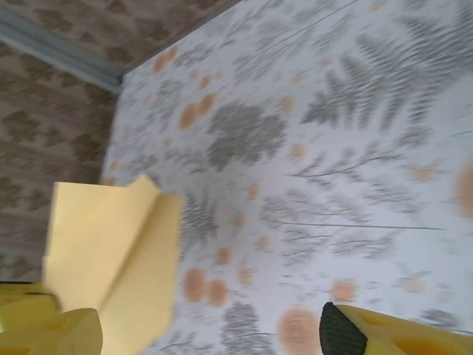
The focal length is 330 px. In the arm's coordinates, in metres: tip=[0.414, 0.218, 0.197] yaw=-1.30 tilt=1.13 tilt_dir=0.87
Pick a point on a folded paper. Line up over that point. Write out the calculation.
Folded paper: at (98, 247)
Where the gripper would land: (438, 324)
Gap right in the image ≈ -0.141 m
Gap up in the image ≈ 0.054 m
Image right, in the arm's axes = (cos(yaw), sin(yaw)) = (cos(-1.30), sin(-1.30)) = (0.267, -0.964)
Image up, in the arm's axes = (-sin(yaw), cos(yaw)) = (0.964, 0.267)
Move = gap right * image right + gap up * image up = -0.141 * (0.267, -0.964) + 0.054 * (0.964, 0.267) = (0.014, 0.150) m
Target = tip + move = (0.414, 0.218) + (0.014, 0.150) = (0.428, 0.368) m
Distance to move = sqrt(0.014^2 + 0.150^2) = 0.151 m
Lined up before moving (within 0.02 m)? 0.151 >= 0.02, so no
